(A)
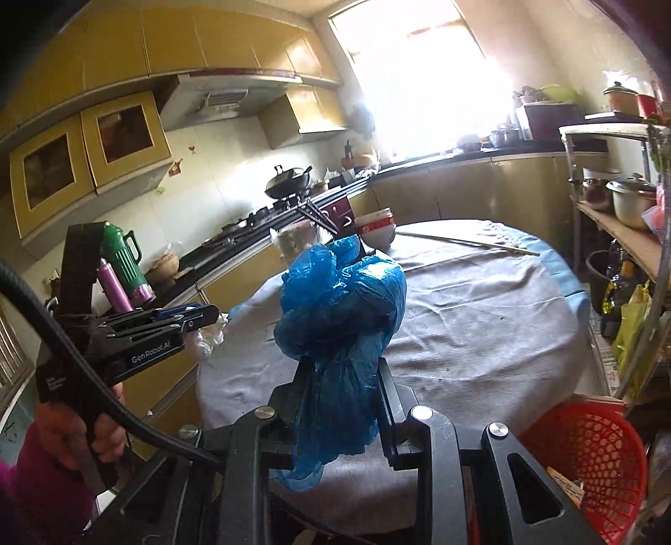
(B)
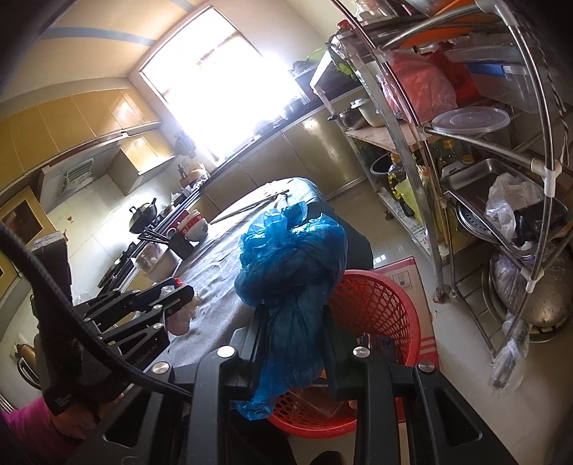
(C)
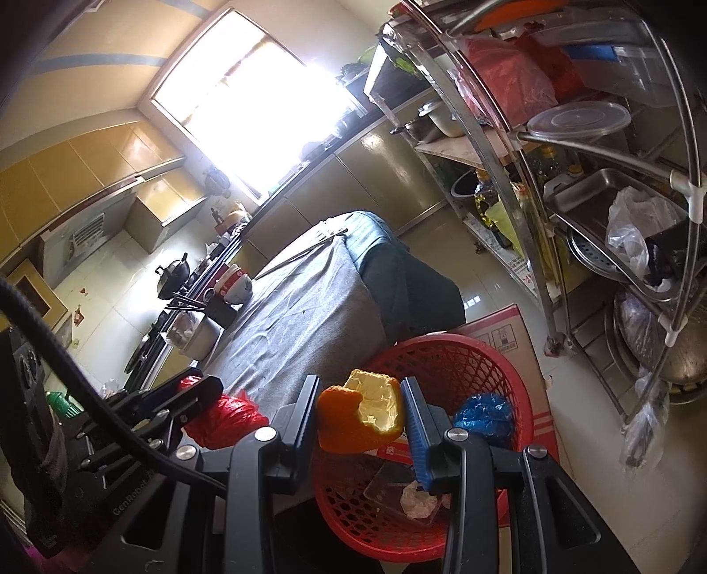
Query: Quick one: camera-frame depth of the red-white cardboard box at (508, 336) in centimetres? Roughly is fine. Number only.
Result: 37
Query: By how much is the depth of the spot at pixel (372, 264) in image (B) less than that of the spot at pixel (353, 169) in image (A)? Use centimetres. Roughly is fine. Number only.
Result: 132
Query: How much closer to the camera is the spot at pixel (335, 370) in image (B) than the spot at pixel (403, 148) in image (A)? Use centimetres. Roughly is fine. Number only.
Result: 192
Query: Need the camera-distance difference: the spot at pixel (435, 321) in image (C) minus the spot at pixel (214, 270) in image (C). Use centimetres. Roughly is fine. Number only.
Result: -90
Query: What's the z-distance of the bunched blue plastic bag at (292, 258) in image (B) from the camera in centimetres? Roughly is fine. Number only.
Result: 11
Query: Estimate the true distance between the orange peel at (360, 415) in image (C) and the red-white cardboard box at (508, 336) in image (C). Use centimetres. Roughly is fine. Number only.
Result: 35
